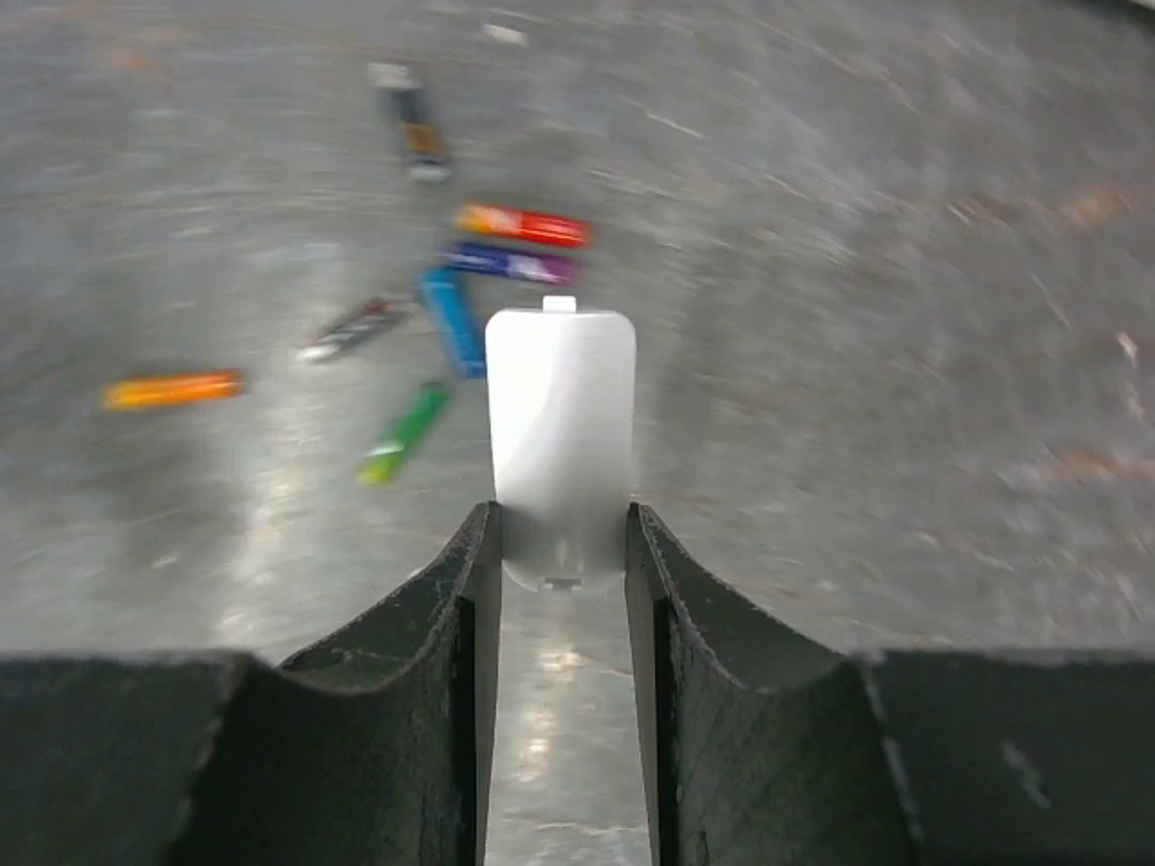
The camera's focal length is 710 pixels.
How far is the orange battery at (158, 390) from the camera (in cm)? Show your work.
True span: about 5.2 cm
Edges: (105, 396), (241, 382)
Span in the image = sqrt((241 - 105)^2 + (396 - 382)^2) = 137 px
Distance from the camera = focal length * true span / span in the image = 710 * 5.2 / 137 = 26.9 cm
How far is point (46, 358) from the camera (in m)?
0.260
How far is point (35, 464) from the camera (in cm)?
26.3
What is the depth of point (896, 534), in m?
0.278
